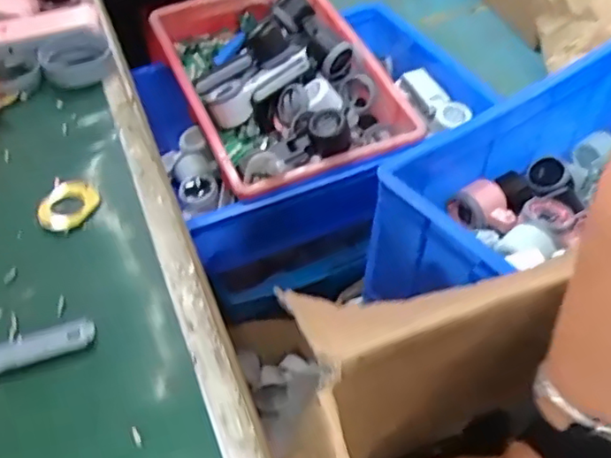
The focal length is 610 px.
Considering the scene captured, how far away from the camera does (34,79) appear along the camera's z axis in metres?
0.49

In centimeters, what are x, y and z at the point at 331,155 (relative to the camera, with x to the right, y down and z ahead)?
(3.4, -10.0, 82.6)

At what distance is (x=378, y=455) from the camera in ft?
1.52

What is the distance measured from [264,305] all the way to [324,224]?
0.15 meters

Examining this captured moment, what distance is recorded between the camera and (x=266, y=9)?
42.68 inches

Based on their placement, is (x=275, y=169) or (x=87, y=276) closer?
(x=87, y=276)

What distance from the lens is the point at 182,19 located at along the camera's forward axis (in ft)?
3.29

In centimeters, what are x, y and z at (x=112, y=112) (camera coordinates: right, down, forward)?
(-15.1, -9.1, 46.7)

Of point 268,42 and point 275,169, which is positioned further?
point 268,42

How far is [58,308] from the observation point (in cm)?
33.4

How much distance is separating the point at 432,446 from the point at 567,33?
140.7cm

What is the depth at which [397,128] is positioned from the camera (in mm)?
911

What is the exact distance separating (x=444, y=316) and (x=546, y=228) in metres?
0.44

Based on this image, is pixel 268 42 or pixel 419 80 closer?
pixel 268 42

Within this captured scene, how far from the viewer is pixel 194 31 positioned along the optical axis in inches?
40.19

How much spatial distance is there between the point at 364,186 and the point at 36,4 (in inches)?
18.89

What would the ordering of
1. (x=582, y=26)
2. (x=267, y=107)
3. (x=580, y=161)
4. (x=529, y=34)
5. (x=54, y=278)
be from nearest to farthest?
(x=54, y=278), (x=267, y=107), (x=580, y=161), (x=582, y=26), (x=529, y=34)

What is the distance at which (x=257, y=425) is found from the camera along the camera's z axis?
28.9 cm

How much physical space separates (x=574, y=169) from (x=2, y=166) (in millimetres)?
856

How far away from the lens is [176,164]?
96.2 centimetres

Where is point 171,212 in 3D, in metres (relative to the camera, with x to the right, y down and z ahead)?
(-0.087, -0.011, 0.386)

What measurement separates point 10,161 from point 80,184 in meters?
0.07

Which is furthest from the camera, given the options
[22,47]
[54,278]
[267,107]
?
[267,107]
